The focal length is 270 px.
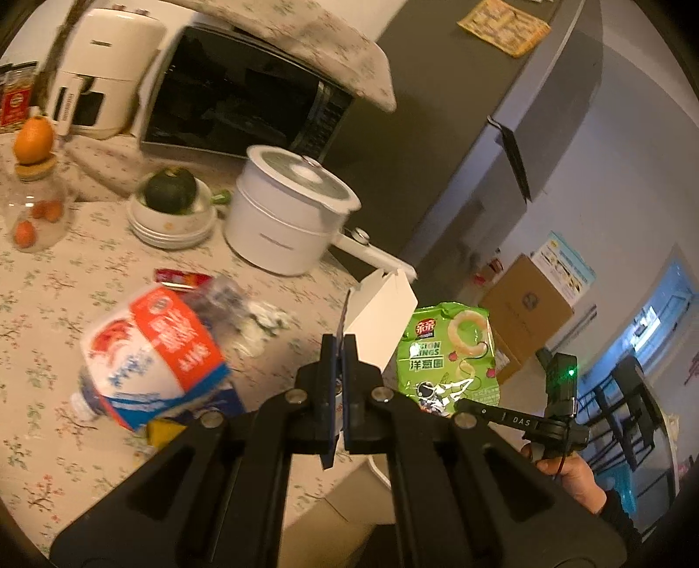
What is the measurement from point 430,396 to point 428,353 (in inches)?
2.26

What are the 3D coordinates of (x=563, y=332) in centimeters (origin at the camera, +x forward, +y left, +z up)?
(196.3, -230.0, -58.2)

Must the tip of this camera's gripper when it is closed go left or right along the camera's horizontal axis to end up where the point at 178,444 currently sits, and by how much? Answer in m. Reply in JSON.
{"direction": "left", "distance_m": 0.043}

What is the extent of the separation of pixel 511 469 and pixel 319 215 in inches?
16.40

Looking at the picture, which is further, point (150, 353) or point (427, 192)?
point (427, 192)

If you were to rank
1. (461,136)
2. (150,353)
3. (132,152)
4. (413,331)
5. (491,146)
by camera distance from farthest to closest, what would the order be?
(461,136), (491,146), (132,152), (413,331), (150,353)

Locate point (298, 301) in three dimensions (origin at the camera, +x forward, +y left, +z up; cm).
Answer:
(47.7, 7.1, -4.7)

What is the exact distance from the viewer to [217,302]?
0.25 metres

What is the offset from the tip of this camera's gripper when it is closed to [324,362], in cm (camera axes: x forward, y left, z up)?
(-3.1, 0.5, 0.1)

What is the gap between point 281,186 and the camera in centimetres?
38.6

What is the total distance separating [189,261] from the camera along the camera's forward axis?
0.40 meters

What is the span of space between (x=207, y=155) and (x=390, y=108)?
1.473 ft

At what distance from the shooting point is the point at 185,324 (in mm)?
216

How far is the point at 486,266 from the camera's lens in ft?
7.87

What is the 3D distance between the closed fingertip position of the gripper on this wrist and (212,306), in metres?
0.17

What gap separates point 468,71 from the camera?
50.8 cm

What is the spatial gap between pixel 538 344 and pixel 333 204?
94.7cm

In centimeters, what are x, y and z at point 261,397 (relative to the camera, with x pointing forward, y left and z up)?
(29.9, 9.5, -15.2)

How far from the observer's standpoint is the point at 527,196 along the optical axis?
0.95 metres

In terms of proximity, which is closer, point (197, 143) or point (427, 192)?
point (197, 143)

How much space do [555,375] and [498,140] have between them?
0.53 metres

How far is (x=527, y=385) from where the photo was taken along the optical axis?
1421 mm

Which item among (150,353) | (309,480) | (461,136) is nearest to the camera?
(150,353)

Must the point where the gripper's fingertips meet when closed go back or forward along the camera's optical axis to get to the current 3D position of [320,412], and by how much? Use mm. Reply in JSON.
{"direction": "back", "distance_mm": 55}

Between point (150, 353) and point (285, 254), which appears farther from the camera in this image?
point (285, 254)

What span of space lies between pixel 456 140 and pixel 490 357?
532mm

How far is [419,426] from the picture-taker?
64mm
